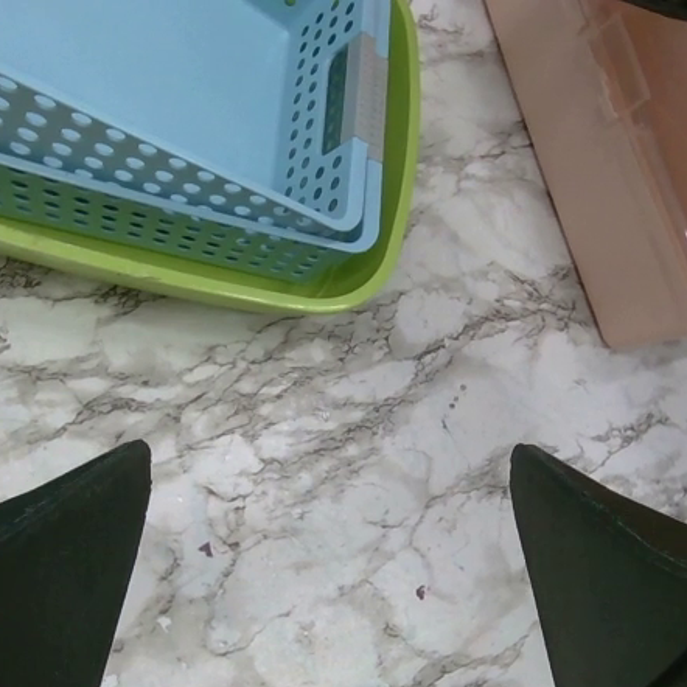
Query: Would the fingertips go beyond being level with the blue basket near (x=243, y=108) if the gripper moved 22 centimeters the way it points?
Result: no
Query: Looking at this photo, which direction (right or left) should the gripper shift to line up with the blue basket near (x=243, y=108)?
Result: left
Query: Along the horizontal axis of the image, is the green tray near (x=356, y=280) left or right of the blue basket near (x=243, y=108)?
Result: right
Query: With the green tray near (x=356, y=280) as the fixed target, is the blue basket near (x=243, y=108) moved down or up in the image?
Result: down
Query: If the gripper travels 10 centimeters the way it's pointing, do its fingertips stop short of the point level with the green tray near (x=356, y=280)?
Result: yes
